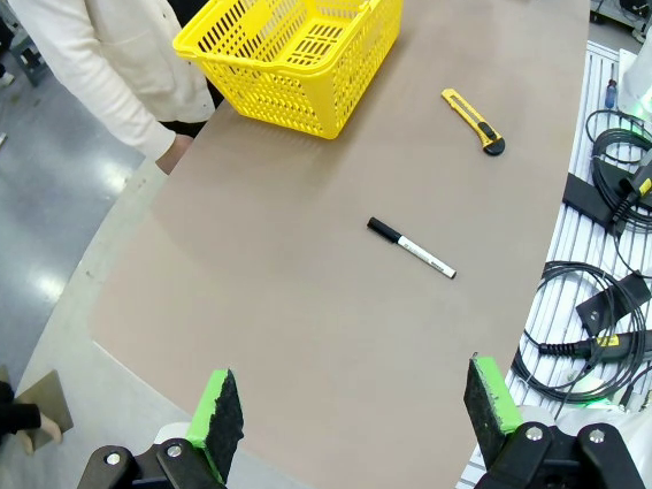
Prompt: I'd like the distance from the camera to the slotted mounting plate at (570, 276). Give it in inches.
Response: ~24 in.

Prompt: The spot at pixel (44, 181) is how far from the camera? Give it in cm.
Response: ~206 cm.

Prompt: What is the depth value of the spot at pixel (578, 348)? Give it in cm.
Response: ~56 cm.

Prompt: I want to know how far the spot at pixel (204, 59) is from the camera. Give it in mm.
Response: ~506 mm.

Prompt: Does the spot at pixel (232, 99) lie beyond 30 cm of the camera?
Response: Yes.

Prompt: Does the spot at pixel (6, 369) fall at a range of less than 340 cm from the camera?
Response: Yes.

